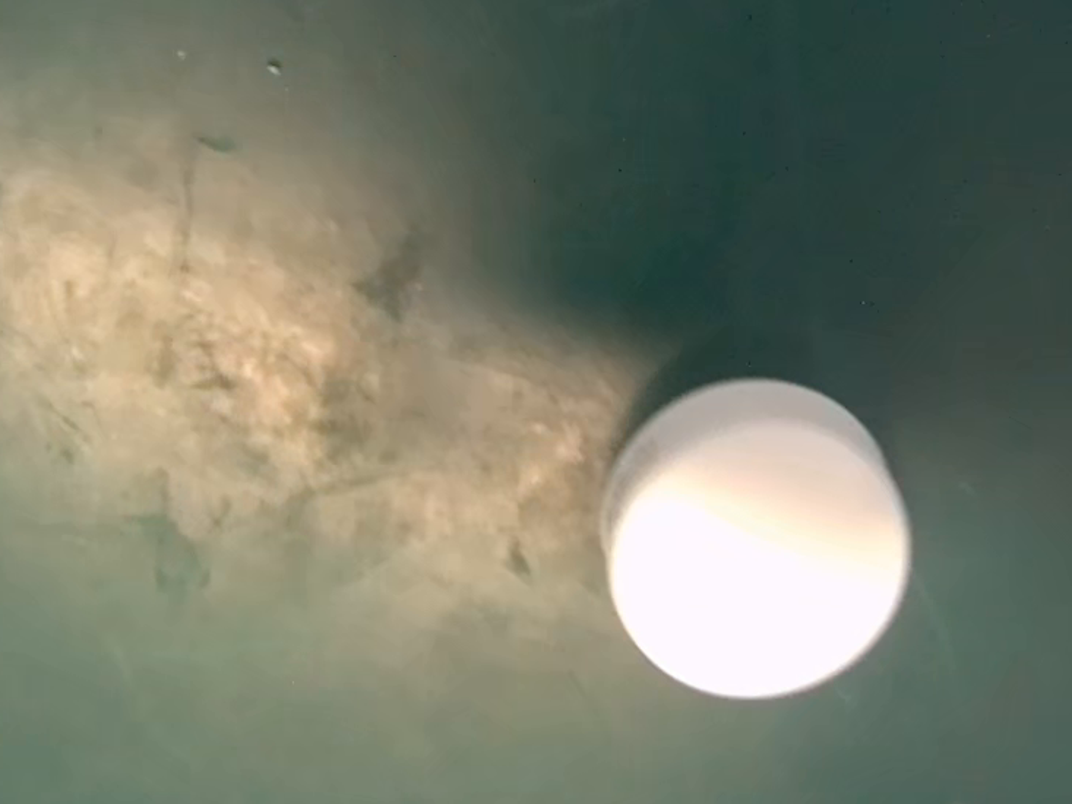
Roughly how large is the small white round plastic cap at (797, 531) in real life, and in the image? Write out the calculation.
Actual size ≈ 3.9 cm
Opposite edges: (607, 563), (904, 514)
Size in pixels = √((904 - 607)² + (563 - 514)²) = 301 px
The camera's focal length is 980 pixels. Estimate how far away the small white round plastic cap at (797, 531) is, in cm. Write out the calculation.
Depth = focal length · actual size / size in pixels = 980 · 3.9 / 301 = 12.7 cm
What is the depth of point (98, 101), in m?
0.117
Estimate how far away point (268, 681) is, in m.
0.144
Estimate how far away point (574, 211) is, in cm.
12.4
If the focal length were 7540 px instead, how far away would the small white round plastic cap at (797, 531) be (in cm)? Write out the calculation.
Depth = focal length · actual size / size in pixels = 7540 · 3.9 / 301 = 97.7 cm
